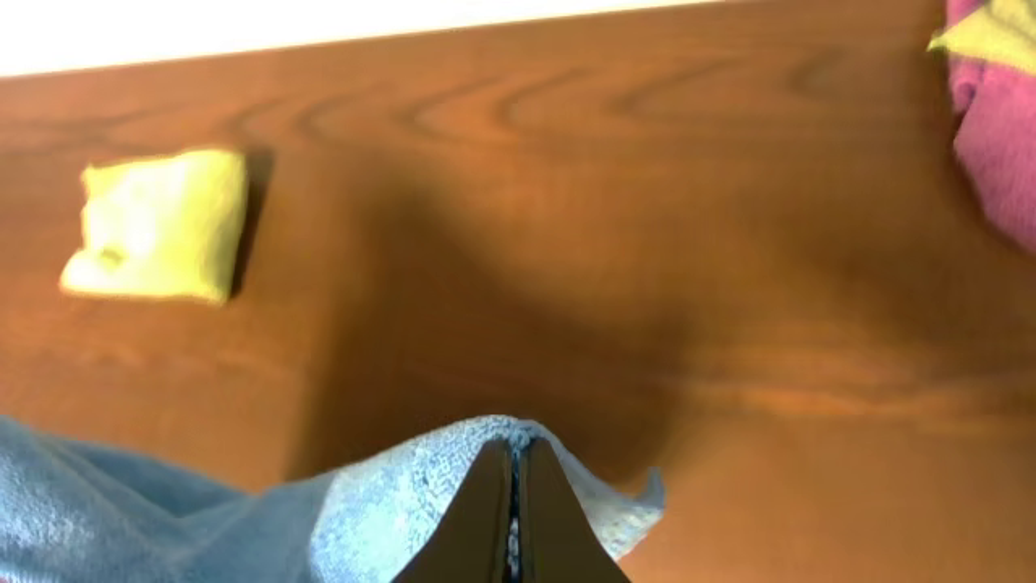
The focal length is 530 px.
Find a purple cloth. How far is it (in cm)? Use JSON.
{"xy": [991, 88], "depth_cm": 34.1}
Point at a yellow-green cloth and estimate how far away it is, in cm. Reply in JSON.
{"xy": [164, 211], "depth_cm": 45.6}
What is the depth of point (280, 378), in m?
0.429
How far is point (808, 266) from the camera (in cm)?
36.0
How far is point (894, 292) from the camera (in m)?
0.342
